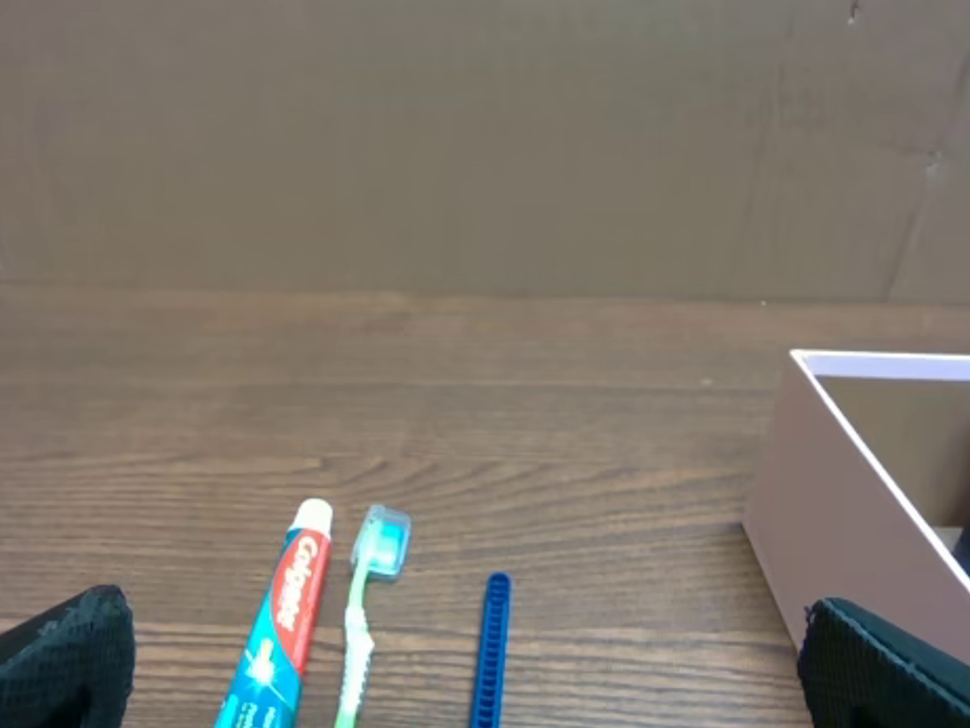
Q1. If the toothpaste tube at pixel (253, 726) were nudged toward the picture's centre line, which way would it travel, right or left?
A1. right

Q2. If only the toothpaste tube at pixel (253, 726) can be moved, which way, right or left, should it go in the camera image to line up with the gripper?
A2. right

